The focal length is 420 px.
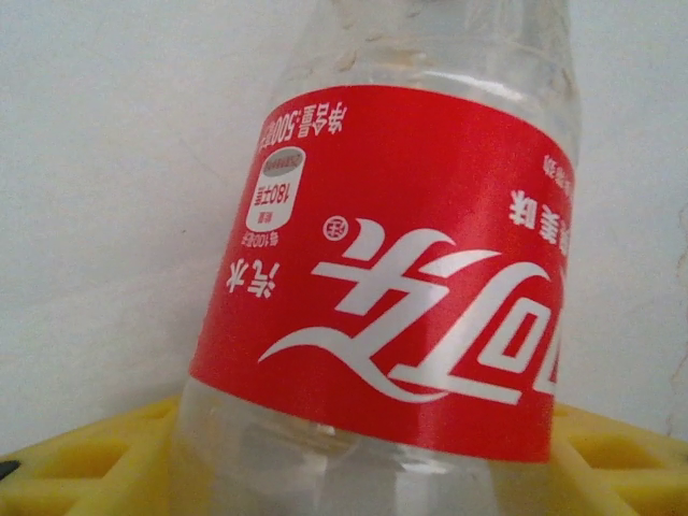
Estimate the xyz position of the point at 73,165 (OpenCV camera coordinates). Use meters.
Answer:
(-0.065, -0.022, 0.100)

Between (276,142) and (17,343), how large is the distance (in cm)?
7.4

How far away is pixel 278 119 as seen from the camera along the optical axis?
74mm

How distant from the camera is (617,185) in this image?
14.0 cm

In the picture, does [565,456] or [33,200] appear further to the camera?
[33,200]

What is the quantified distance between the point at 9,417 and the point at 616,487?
11.3 cm

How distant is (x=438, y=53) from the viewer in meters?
0.068

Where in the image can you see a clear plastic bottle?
[398, 291]

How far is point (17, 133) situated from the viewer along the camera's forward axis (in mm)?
98

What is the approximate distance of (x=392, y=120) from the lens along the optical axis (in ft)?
0.202

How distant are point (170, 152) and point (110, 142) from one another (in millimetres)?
14

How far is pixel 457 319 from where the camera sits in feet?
0.183

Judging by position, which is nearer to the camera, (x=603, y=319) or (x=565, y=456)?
(x=565, y=456)

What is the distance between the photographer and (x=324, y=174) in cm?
6.3

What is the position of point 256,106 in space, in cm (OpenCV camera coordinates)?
(-2.4, -4.0, 11.3)

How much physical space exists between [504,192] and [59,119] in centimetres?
10.3

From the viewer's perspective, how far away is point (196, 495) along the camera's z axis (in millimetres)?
62
